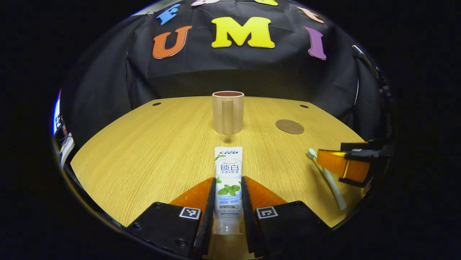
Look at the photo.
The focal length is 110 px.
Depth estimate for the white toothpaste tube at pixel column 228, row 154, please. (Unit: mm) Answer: Approximately 156 millimeters.
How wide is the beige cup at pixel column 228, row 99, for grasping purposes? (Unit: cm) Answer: 6.6 centimeters
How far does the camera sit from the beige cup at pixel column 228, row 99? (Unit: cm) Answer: It's about 20.0 centimeters away.
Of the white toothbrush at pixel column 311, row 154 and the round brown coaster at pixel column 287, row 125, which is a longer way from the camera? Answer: Probably the round brown coaster.
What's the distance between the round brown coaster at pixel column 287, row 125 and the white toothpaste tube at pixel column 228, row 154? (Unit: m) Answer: Approximately 0.228 meters.
